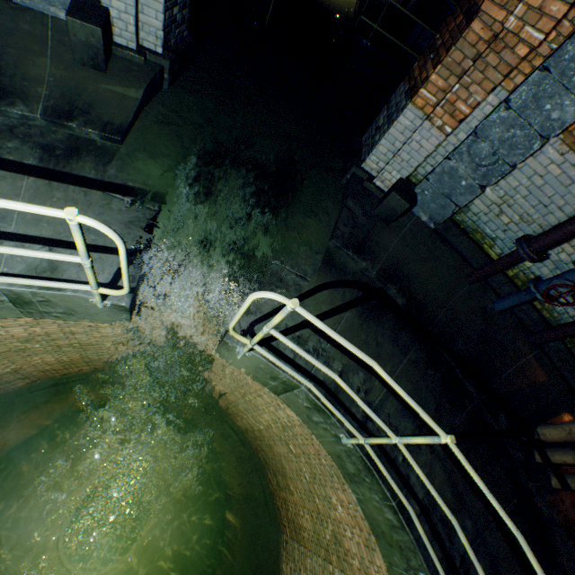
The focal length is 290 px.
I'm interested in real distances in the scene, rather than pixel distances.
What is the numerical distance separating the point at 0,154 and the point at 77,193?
0.76 metres

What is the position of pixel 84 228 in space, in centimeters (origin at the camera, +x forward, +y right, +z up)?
(285, -201, 58)

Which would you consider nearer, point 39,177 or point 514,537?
point 39,177

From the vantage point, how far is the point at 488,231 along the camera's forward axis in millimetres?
4285

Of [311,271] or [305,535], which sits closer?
[311,271]

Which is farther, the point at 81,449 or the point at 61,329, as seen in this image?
the point at 81,449

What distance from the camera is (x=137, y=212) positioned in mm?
3223

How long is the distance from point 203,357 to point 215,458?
873cm

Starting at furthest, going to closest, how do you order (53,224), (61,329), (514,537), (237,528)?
(237,528)
(61,329)
(514,537)
(53,224)

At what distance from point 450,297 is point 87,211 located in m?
4.87

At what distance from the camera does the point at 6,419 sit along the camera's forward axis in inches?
277

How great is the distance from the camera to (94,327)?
418 cm

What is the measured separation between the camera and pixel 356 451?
9.86 ft

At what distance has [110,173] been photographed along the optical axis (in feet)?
10.6

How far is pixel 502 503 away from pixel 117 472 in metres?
12.0

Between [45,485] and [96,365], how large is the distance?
738cm

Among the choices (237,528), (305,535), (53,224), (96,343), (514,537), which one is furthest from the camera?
(237,528)

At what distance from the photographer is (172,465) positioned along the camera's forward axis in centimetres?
1124

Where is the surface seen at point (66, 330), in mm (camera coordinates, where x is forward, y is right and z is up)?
(4188, -3226, -622)

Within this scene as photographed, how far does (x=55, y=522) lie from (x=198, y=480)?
4.47 m

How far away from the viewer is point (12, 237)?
2555 millimetres

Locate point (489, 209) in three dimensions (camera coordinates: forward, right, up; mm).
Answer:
(4133, 2899, 1117)

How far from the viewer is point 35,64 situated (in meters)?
3.25
